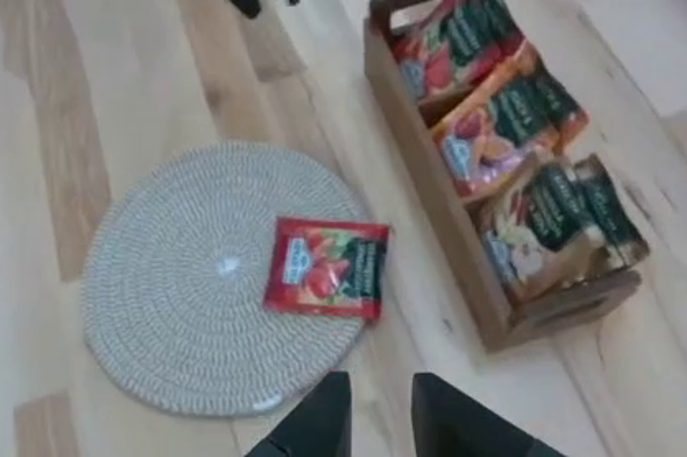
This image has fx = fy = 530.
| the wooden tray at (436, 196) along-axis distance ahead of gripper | 24.1 cm |
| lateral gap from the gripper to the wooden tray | 5.5 cm to the right |
